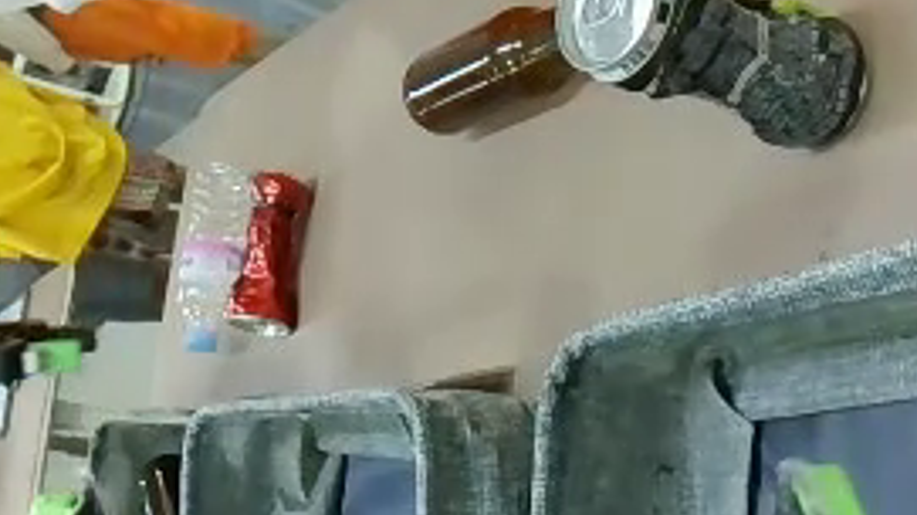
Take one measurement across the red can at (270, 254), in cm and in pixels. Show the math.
Physical size ≈ 12.7 cm
Endpoints: (261, 331), (280, 173)
Size in the image = √((280 - 261)² + (331 - 173)²) = 159 px
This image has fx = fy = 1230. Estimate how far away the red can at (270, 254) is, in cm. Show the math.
Depth = focal length × physical size / size in the image = 1230 × 12.7 / 159 = 98.2 cm
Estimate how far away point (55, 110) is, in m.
2.748
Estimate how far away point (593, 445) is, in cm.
49.1
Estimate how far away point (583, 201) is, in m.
0.656
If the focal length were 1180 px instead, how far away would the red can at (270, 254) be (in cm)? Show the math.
Depth = focal length × physical size / size in the image = 1180 × 12.7 / 159 = 94.3 cm
